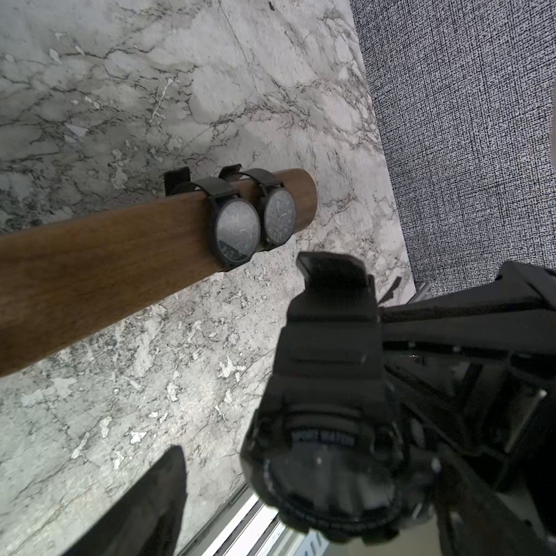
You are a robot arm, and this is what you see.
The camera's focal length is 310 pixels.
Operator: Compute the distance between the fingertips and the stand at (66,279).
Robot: 4.7 inches
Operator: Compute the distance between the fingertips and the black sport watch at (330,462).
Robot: 1.0 inches
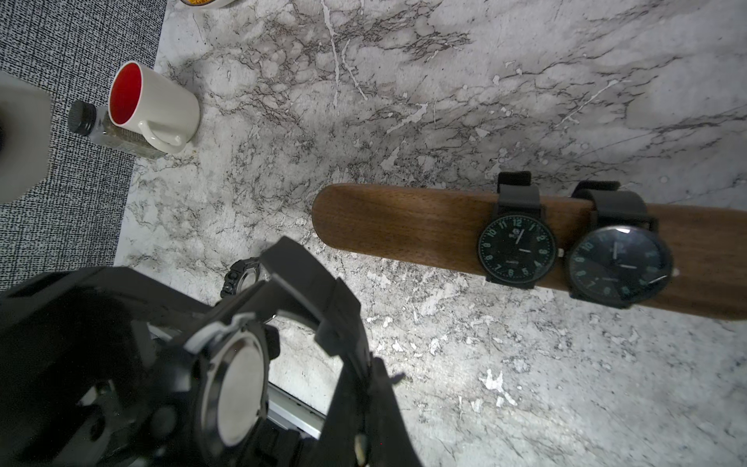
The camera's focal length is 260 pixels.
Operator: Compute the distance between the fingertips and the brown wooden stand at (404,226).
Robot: 4.1 inches
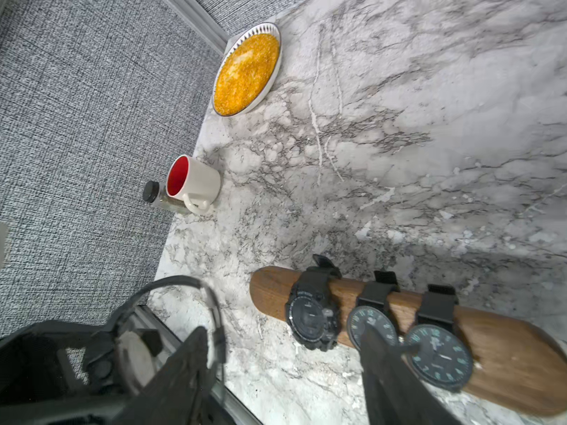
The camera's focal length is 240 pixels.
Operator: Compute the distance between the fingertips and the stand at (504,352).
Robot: 6.0 inches
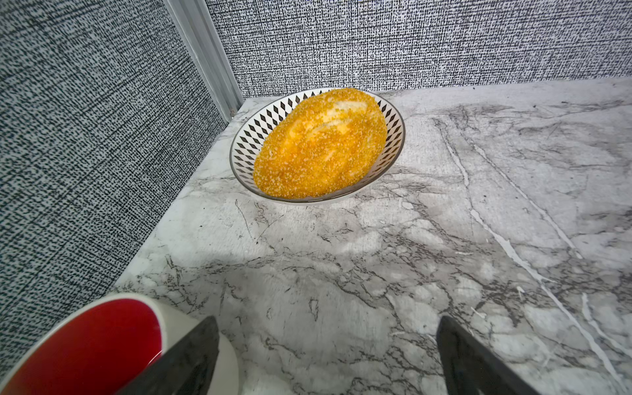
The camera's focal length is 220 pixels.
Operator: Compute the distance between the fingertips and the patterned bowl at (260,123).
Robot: 10.7 inches
